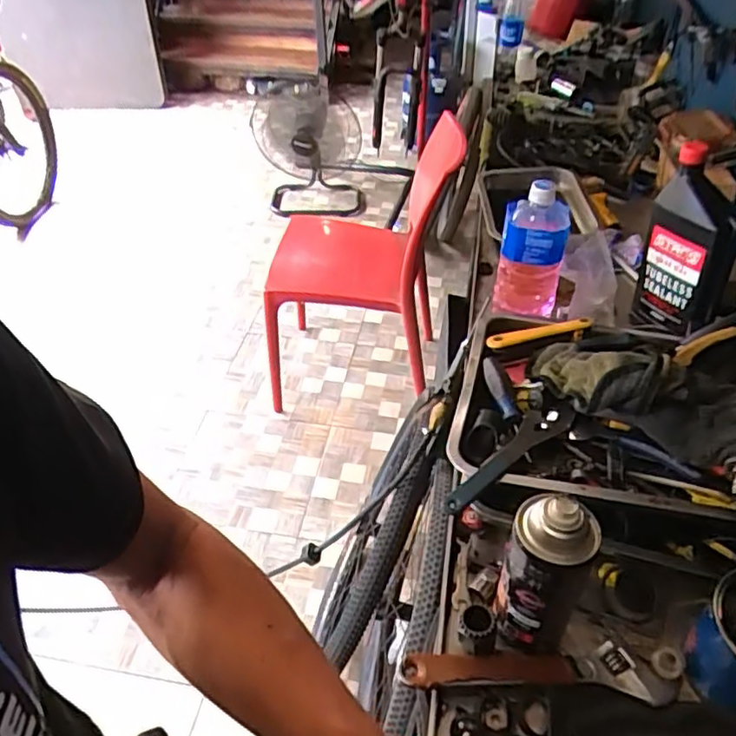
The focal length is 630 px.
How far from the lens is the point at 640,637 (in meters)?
0.571

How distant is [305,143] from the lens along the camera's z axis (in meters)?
2.765

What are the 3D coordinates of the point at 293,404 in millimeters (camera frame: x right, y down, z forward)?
(-237, 115, 2012)

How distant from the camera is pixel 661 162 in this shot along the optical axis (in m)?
1.198

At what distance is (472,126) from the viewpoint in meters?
2.766

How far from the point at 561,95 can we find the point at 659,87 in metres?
0.215

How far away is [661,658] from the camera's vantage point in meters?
0.544

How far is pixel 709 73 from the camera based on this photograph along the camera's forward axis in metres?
1.217

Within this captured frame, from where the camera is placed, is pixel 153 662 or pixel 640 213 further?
pixel 153 662

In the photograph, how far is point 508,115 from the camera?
52.74 inches

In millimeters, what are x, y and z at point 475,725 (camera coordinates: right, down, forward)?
(86, 288, 508)

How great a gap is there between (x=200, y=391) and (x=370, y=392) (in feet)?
1.833

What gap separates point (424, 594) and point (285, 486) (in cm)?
70.3

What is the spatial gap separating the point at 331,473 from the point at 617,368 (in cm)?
127.3

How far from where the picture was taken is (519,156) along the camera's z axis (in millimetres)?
1309

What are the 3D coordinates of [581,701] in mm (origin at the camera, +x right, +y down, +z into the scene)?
(181, 282, 533)

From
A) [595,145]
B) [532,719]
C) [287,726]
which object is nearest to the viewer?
[287,726]

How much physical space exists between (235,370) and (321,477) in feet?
1.858

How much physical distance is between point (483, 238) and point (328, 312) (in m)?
1.335

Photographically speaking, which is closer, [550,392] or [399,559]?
[550,392]

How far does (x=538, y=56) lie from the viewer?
162.7 cm

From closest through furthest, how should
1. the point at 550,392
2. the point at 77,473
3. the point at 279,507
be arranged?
the point at 77,473, the point at 550,392, the point at 279,507
